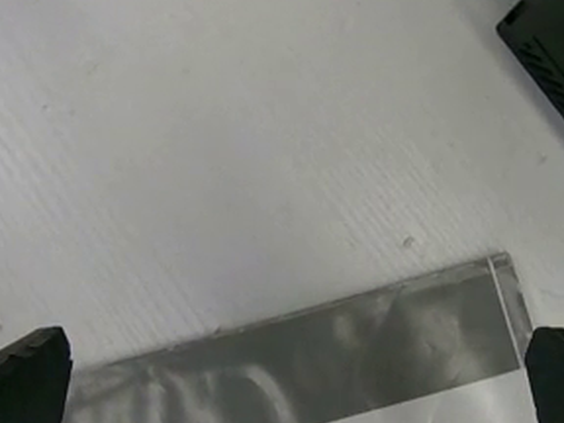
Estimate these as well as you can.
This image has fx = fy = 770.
Give me the depth of the surface at (300,386).
30 centimetres
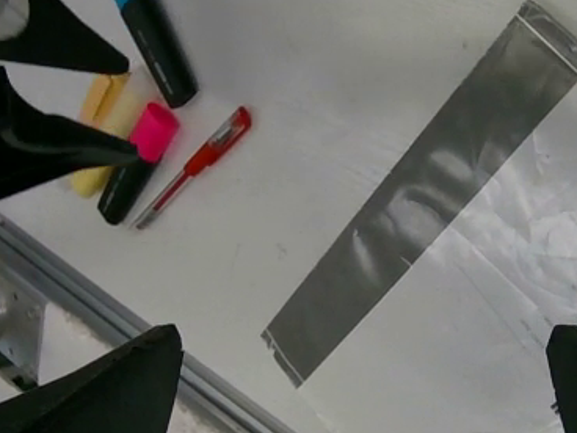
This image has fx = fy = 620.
Give me the depth of the surface at (458,171).
30 centimetres
